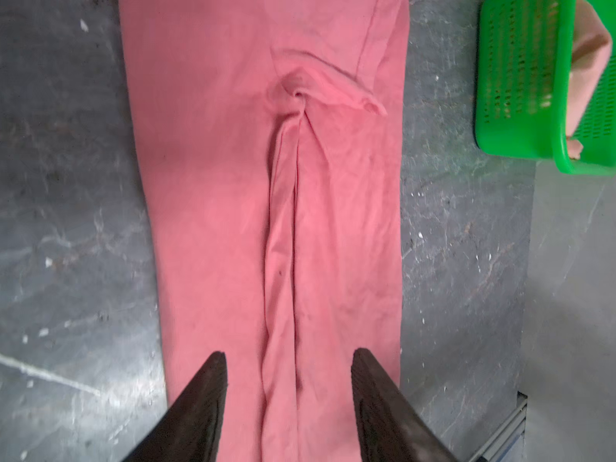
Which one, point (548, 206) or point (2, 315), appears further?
point (548, 206)

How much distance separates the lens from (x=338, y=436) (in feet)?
0.860

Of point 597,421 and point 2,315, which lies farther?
point 597,421

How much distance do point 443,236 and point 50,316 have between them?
0.387 m

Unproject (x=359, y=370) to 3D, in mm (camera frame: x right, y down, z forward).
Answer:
(16, 43, 89)

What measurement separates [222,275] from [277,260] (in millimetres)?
41

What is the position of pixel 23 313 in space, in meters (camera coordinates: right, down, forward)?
(-0.144, 0.039, 0.122)

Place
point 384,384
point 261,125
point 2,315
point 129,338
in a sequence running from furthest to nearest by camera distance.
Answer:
point 261,125
point 129,338
point 2,315
point 384,384

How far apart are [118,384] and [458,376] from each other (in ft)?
1.471

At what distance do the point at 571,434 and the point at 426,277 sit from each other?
0.560 m

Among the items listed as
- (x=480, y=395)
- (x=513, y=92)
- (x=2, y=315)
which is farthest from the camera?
(x=480, y=395)

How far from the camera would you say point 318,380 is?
0.771 ft

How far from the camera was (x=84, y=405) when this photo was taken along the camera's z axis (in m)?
0.141

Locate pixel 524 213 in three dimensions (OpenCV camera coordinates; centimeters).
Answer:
(41.0, -3.1, 52.2)

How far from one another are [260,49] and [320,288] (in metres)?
0.180

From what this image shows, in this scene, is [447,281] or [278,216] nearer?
[278,216]

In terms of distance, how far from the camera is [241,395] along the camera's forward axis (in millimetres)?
195

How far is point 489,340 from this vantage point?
1.558 ft

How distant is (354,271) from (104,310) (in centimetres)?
19.4

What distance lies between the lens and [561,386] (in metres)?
0.586

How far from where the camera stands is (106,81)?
0.130m

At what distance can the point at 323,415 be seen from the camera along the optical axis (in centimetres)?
24.5

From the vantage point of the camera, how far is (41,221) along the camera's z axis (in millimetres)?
122
